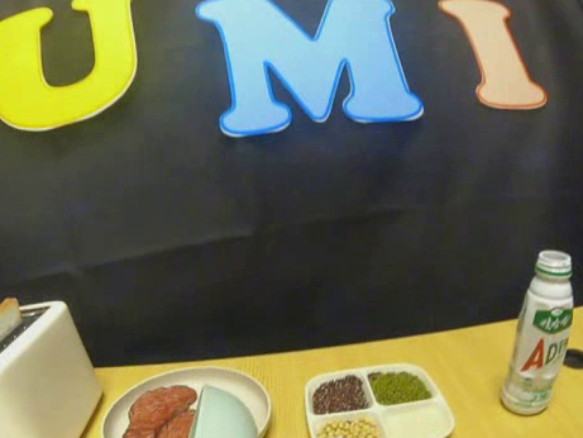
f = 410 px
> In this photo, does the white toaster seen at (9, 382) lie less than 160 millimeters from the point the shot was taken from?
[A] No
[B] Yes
A
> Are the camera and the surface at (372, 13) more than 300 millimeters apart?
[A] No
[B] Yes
B
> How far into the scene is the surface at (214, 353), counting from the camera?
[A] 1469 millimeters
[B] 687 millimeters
B
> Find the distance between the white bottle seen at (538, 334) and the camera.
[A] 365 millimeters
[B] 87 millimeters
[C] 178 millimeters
A
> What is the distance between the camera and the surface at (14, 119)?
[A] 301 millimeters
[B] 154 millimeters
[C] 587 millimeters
C
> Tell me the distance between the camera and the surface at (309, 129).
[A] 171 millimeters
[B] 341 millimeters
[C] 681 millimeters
C
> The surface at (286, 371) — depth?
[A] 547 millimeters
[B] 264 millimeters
A
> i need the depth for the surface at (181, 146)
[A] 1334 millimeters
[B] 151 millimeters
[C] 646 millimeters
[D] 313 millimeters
C
